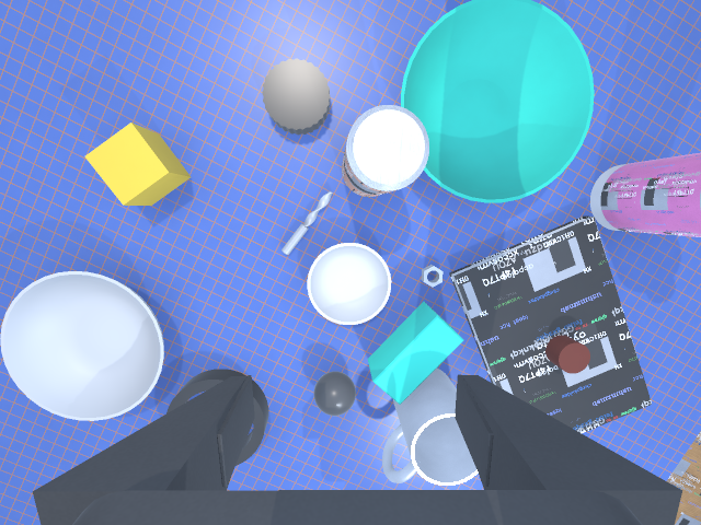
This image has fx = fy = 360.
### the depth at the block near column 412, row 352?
33.2 cm

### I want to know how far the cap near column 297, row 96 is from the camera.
32.3 cm

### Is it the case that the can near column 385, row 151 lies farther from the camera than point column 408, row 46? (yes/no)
no

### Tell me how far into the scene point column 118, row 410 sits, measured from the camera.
34.4 cm

